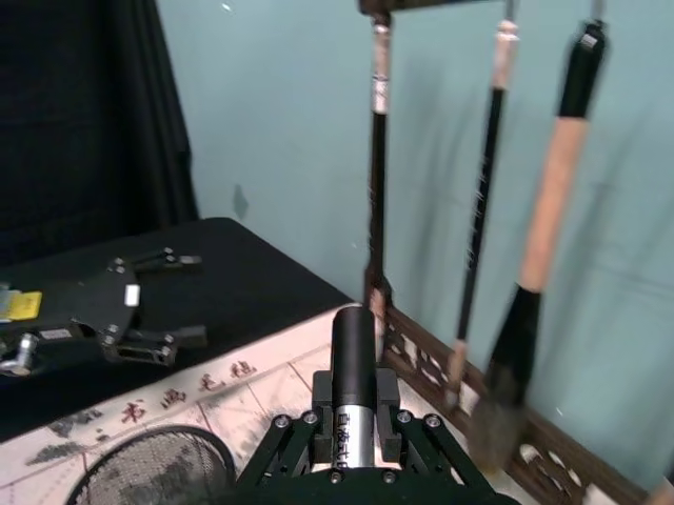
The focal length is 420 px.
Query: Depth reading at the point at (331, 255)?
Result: 581 millimeters
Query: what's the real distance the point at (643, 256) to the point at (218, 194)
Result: 762 millimeters
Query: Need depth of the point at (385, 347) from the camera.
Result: 368 millimeters
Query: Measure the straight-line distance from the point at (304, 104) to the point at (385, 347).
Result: 336 millimeters
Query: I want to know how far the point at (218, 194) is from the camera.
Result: 877 millimeters
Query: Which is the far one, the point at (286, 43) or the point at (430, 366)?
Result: the point at (286, 43)
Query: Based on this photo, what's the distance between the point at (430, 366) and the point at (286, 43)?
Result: 442 millimeters
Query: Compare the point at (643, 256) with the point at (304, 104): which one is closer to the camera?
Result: the point at (643, 256)
